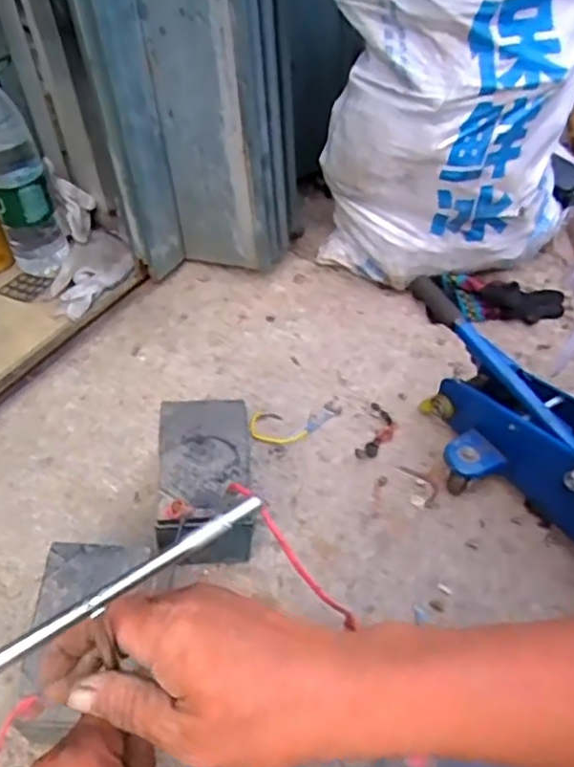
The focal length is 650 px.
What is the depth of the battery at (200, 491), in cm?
71.3
